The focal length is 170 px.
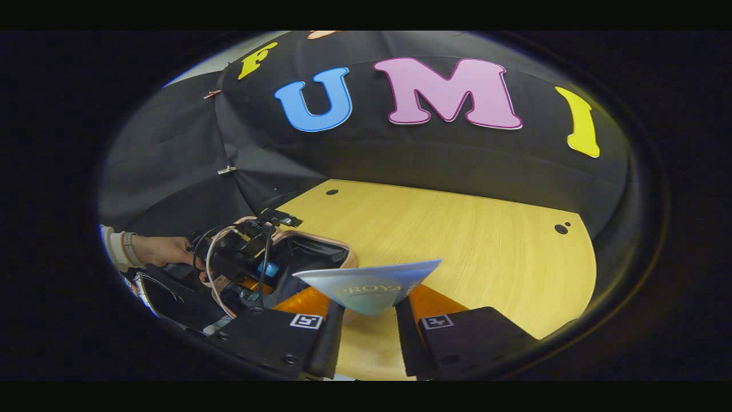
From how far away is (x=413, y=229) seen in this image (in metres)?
0.466

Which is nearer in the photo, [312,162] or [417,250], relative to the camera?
[417,250]

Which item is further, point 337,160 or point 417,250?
point 337,160

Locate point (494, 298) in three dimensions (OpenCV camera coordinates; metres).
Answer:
(0.258, 0.180, 0.227)

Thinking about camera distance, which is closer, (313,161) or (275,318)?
(275,318)

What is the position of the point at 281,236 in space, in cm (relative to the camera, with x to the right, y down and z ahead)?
(-21.3, 4.6, 39.6)

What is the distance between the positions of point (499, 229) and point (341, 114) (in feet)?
2.144

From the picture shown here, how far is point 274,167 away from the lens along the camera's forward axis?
2.199 ft

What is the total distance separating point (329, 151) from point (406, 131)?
0.354 metres

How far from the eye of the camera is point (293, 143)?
2.018 feet

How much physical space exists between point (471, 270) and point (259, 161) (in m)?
0.886

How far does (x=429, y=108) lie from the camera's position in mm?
353

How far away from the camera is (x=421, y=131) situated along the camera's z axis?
0.429 meters

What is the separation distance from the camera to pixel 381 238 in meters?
0.472

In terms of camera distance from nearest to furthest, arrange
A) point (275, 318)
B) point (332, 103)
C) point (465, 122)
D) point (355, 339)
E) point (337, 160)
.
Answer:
1. point (275, 318)
2. point (355, 339)
3. point (465, 122)
4. point (332, 103)
5. point (337, 160)

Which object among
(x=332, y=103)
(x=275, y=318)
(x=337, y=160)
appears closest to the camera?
(x=275, y=318)

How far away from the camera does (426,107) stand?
1.166 feet

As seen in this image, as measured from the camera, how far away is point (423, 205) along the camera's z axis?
53.4cm

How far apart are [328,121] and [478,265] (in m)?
0.694

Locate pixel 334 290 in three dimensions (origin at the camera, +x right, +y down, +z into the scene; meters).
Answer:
(-0.017, 0.044, 0.087)

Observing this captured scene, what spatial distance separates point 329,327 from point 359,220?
0.482 meters

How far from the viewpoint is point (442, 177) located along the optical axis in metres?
0.528

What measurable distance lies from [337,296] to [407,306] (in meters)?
0.046
